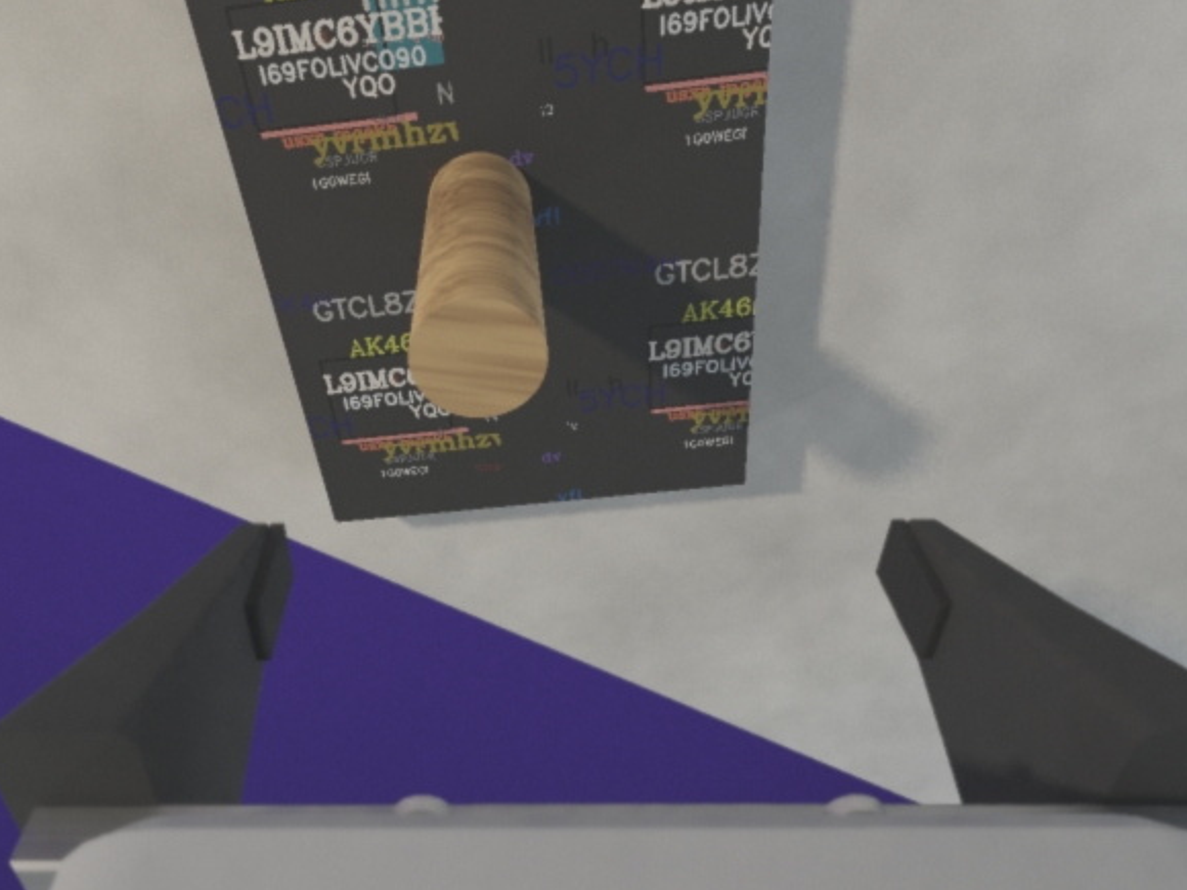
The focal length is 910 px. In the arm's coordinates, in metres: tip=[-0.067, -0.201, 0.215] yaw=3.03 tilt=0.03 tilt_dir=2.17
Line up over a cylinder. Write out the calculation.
Cylinder: at (477, 291)
Spot straight below the gripper: (536, 174)
Error right in the picture: about -0.015 m
Error up in the picture: about 0.005 m (measured parallel to the ground, though from here the point appears below the landing spot)
Picture right, in the arm's axes = (cos(yaw), sin(yaw)) = (cos(3.03), sin(3.03)) = (-0.994, 0.111)
Picture up, in the arm's axes = (-sin(yaw), cos(yaw)) = (-0.111, -0.994)
Move = error right * picture right + error up * picture up = -0.015 * (-0.994, 0.111) + 0.005 * (-0.111, -0.994) = (0.014, -0.007) m
Target = tip + move = (-0.067, -0.201) + (0.014, -0.007) = (-0.053, -0.208) m
Distance to move = sqrt(0.014^2 + (-0.007)^2) = 0.016 m
Already lined up (within 0.02 m)? 0.016 < 0.02, so yes
